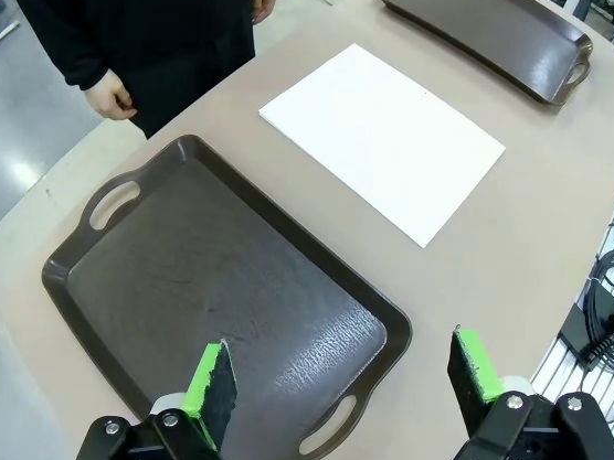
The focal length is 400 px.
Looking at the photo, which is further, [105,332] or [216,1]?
[216,1]

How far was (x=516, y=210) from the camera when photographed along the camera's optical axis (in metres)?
0.49

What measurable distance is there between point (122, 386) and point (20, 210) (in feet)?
5.18

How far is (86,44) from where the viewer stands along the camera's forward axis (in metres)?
0.53

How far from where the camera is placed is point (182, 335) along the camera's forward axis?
0.43 meters

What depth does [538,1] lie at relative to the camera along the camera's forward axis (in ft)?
2.10

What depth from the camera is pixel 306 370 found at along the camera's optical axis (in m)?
0.42

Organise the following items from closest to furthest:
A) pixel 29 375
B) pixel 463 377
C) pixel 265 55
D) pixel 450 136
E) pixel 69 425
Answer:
pixel 463 377 < pixel 69 425 < pixel 450 136 < pixel 265 55 < pixel 29 375

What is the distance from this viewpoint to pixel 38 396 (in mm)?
1205

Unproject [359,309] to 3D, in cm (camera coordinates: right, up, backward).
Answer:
(5.9, -9.0, -44.3)

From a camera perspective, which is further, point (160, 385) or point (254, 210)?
point (254, 210)

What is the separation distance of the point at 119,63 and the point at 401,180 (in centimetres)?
49.9

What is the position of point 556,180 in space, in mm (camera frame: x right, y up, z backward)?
(370, 76, -509)

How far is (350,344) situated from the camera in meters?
0.43

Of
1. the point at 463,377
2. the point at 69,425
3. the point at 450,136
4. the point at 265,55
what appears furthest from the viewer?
the point at 265,55

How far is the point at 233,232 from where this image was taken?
48.1 cm

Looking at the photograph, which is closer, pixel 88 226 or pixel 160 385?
pixel 160 385

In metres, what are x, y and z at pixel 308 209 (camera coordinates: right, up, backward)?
(0.002, 0.026, -0.494)

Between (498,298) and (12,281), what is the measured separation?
0.66 metres

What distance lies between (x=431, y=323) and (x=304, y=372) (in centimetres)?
15.6

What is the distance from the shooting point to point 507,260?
1.521 ft

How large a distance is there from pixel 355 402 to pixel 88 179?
5.163ft

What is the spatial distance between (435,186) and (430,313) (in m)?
0.17
